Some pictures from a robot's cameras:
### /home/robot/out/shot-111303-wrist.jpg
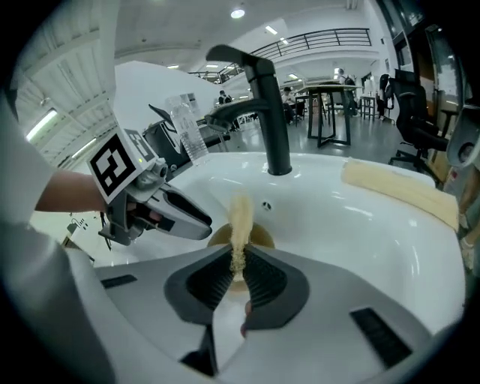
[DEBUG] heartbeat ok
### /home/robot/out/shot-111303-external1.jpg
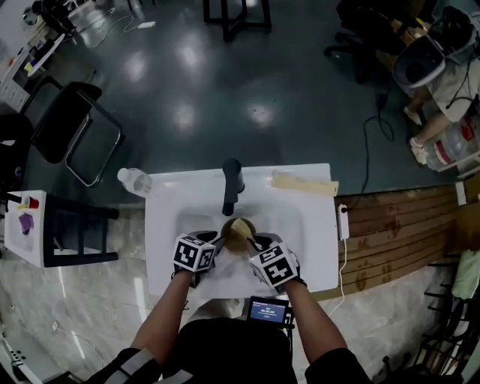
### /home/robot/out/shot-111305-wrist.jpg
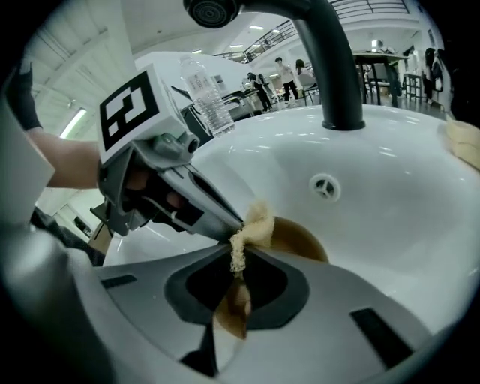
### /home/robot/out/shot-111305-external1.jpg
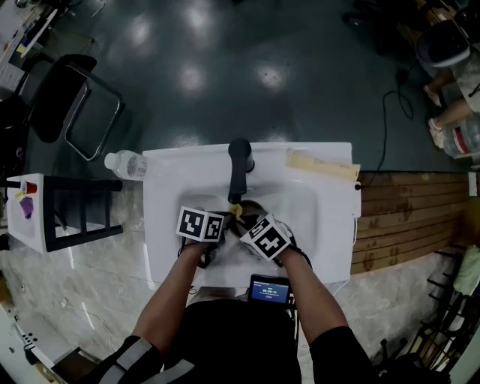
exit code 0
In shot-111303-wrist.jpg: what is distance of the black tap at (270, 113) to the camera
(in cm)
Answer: roughly 13.8 centimeters
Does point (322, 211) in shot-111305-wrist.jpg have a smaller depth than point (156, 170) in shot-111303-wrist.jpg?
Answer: yes
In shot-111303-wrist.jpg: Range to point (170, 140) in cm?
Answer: roughly 201.8 centimeters
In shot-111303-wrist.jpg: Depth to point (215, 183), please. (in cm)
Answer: roughly 27.6 centimeters
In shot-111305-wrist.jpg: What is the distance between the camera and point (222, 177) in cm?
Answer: roughly 21.7 centimeters
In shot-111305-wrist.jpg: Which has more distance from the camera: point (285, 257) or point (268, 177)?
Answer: point (268, 177)
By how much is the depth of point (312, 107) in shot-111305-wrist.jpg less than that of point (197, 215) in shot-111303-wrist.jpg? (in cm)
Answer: 6.1 centimeters
